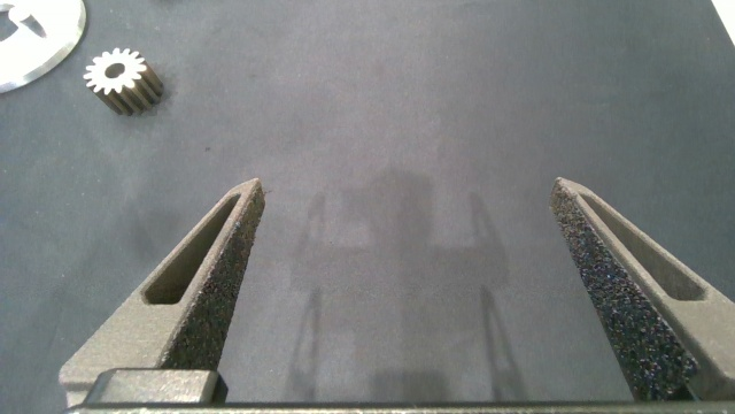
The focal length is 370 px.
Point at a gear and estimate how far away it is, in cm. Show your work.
Location: (123, 82)
Edges: (102, 100), (146, 62)
Size in pixels = sqrt((146 - 102)**2 + (100 - 62)**2) = 58 px
Actual size ~ 4.1 cm
Depth = focal length * actual size / size in pixels = 370 * 4.1 / 58 = 26.2 cm
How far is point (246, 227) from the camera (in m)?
0.108
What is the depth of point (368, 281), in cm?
22.8
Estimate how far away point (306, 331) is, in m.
0.218
